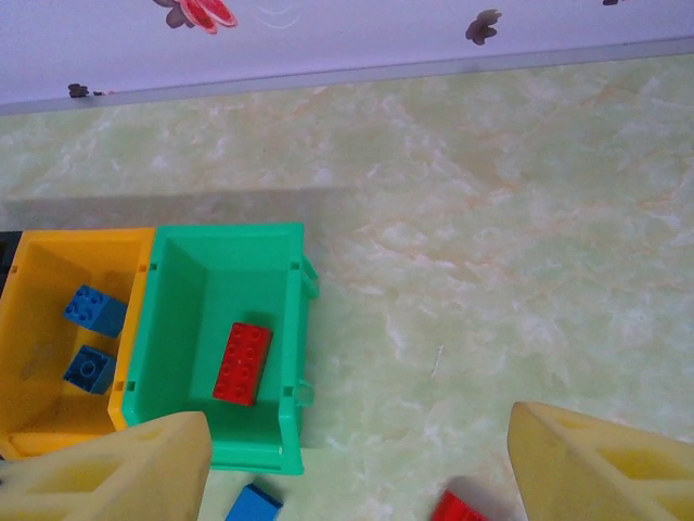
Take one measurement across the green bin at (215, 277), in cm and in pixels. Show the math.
Physical span ≈ 18.1 cm
Opposite edges: (213, 467), (228, 226)
Span in the image = √((228 − 213)² + (467 − 226)²) = 241 px
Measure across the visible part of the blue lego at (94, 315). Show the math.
Physical span ≈ 3.0 cm
Opposite edges: (88, 328), (105, 295)
Span in the image = √((105 − 88)² + (328 − 295)²) = 37 px
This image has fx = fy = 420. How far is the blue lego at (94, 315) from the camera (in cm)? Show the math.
Depth = focal length × physical span / span in the image = 420 × 3.0 / 37 = 34.1 cm
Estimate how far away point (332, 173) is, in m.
0.426
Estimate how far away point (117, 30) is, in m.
0.442
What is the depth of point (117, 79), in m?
0.504
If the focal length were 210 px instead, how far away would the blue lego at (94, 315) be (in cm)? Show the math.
Depth = focal length × physical span / span in the image = 210 × 3.0 / 37 = 17.0 cm
